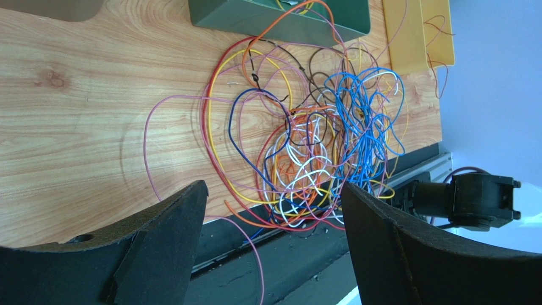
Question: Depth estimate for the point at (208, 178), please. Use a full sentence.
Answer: Looking through the camera, the point at (208, 178) is about 23.4 centimeters away.

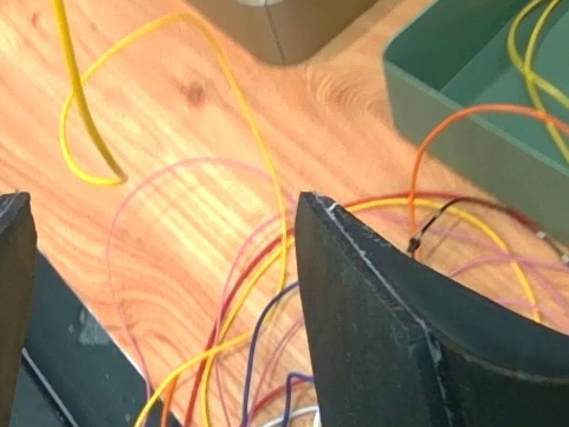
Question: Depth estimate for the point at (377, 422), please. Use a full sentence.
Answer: Looking through the camera, the point at (377, 422) is about 9.8 centimeters away.

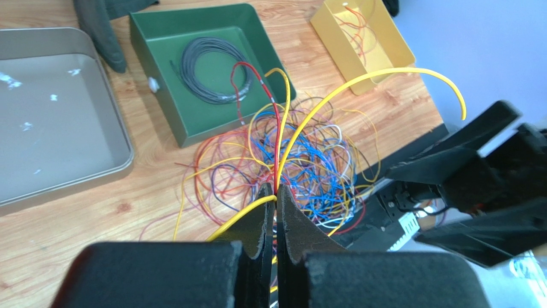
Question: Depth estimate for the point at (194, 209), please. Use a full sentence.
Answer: Looking through the camera, the point at (194, 209) is about 39.7 centimeters away.

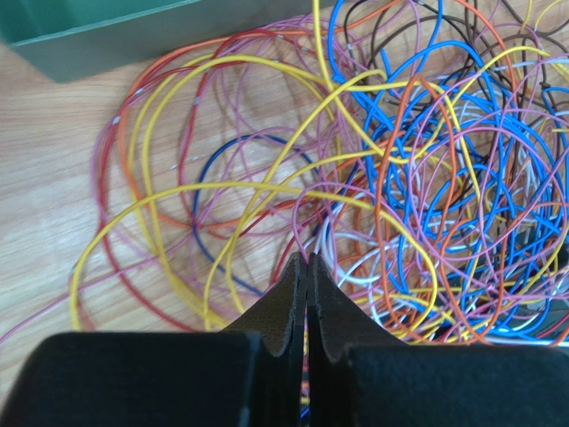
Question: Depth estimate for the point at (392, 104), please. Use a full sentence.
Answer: Looking through the camera, the point at (392, 104) is about 20.5 centimeters away.

